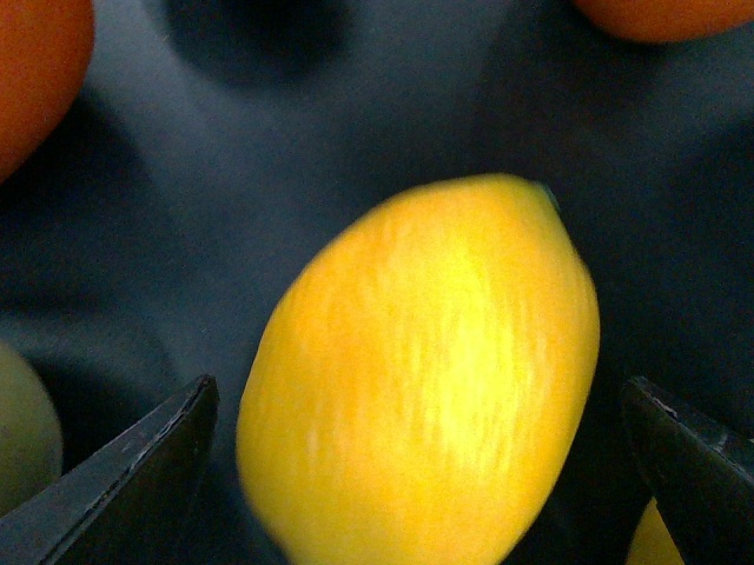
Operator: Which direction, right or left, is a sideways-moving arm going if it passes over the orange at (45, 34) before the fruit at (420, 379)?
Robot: Right.
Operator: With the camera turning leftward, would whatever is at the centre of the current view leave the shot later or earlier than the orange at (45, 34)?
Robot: Earlier.
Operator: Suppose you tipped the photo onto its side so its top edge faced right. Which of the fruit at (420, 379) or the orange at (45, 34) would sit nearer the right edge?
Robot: The orange.
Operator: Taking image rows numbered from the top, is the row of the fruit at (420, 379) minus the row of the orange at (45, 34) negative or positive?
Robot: Positive.
